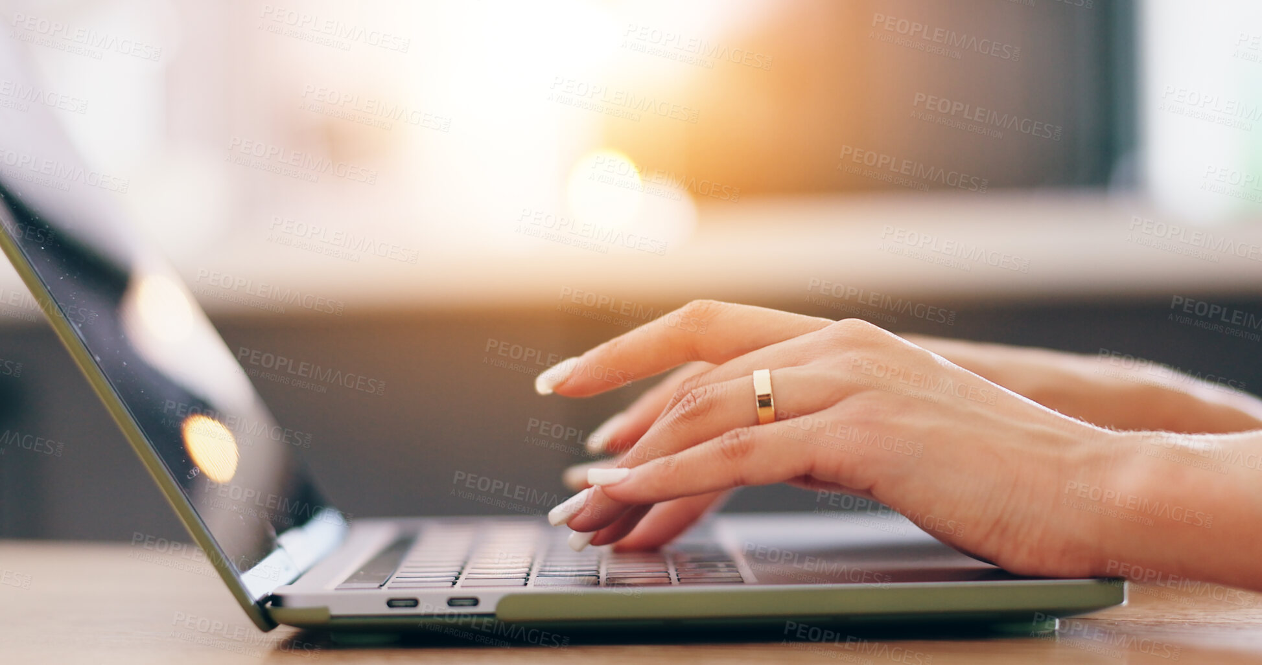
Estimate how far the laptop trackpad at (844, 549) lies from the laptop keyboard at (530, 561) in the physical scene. Best guess: 90 millimetres.
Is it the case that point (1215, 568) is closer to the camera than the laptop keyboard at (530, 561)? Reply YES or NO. YES
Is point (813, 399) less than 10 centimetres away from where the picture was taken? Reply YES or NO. NO
